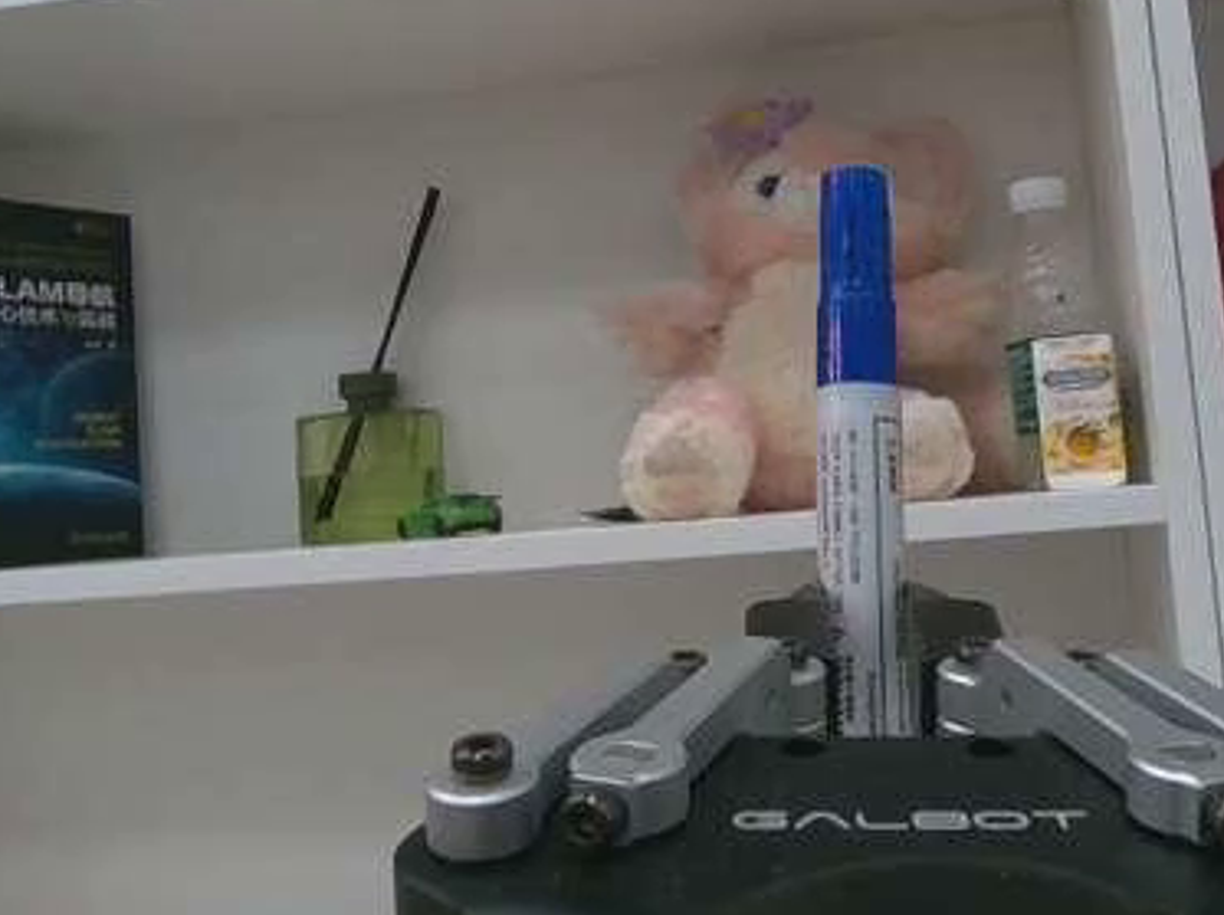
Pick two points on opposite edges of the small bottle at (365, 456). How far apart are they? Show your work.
Real span ≈ 9.6 cm
Edges: (301, 459), (442, 453)
Span in the image = √((442 - 301)² + (459 - 453)²) = 141 px
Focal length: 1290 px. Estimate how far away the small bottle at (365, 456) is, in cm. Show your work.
Depth = focal length × real span / span in the image = 1290 × 9.6 / 141 = 87.8 cm
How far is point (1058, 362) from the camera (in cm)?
65.5
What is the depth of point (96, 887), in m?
0.906
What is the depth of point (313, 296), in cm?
92.4
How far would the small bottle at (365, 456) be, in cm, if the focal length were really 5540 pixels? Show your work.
Depth = focal length × real span / span in the image = 5540 × 9.6 / 141 = 377.2 cm
